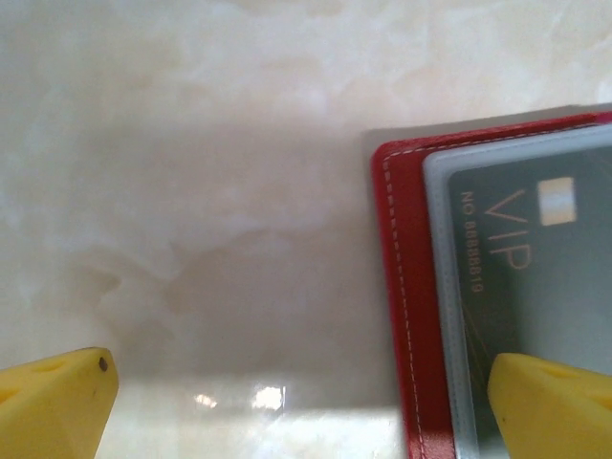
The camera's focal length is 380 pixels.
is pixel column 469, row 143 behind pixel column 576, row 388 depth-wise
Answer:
Yep.
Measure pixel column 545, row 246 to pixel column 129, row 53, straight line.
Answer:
4.5 inches.
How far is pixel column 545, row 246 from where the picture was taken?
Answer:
3.6 inches.
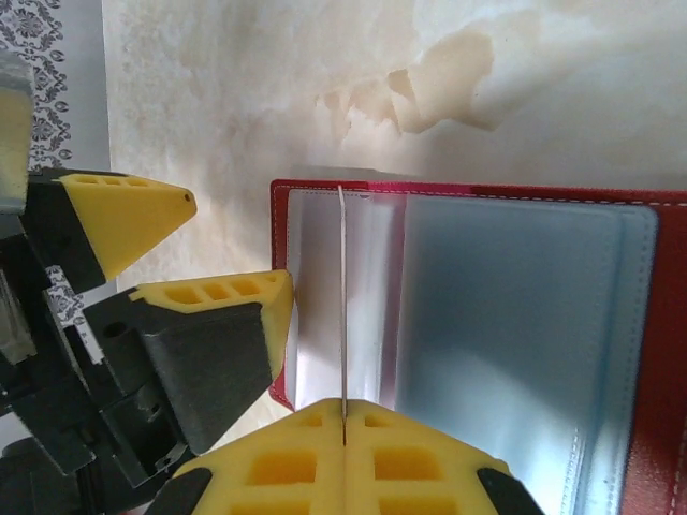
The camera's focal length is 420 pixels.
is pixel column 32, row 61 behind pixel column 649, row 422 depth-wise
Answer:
Yep.
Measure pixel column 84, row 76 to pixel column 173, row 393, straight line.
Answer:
22.3 inches.
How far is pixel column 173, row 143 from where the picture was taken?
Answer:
12.8 inches.
